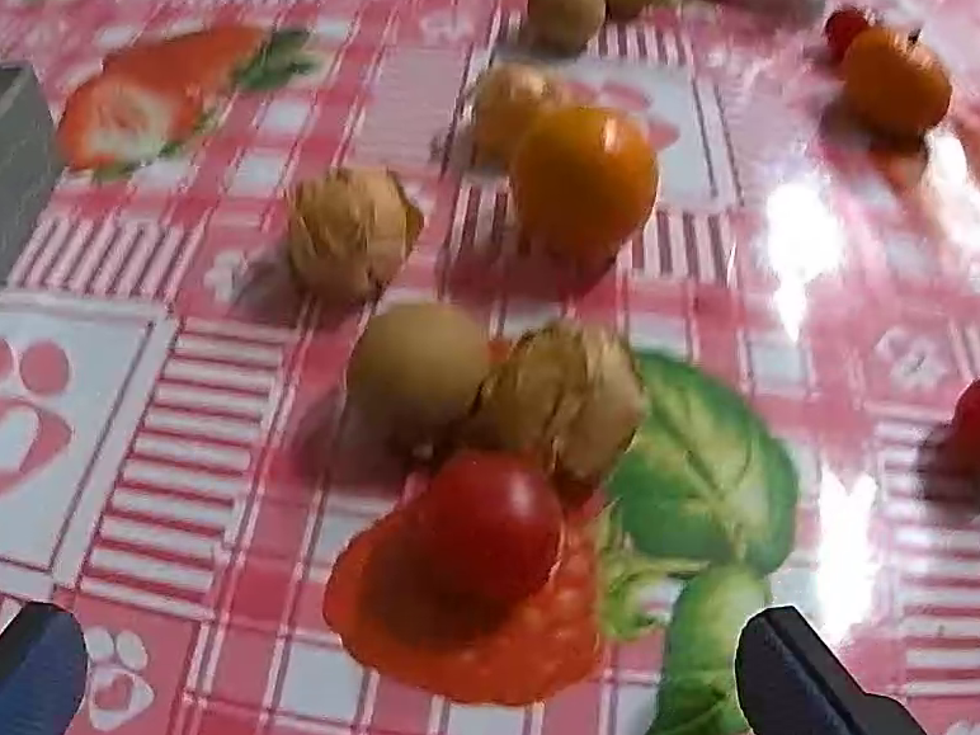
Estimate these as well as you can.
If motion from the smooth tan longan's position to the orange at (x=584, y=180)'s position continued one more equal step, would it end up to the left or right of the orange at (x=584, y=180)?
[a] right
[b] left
[a] right
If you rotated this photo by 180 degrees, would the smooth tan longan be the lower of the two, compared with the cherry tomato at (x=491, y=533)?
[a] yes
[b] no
[a] yes
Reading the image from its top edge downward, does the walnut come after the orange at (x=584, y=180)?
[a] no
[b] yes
[b] yes
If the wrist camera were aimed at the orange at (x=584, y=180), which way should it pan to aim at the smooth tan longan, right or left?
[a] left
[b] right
[a] left
